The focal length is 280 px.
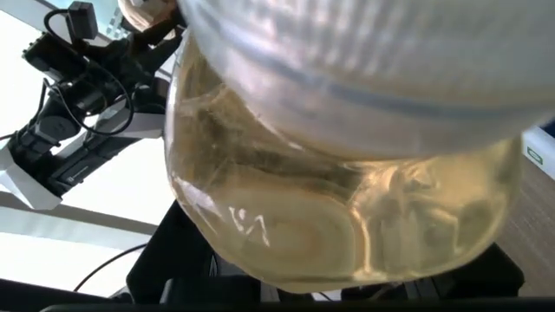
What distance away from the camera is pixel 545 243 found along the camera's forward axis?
264mm

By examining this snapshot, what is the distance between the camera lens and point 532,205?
281 millimetres

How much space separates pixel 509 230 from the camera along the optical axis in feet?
0.937

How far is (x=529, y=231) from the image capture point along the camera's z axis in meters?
0.274

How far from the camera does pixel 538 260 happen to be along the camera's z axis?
0.862ft

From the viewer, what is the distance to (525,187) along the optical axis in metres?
0.290

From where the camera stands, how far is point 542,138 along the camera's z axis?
0.250 meters

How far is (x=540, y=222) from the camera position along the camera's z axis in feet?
0.892
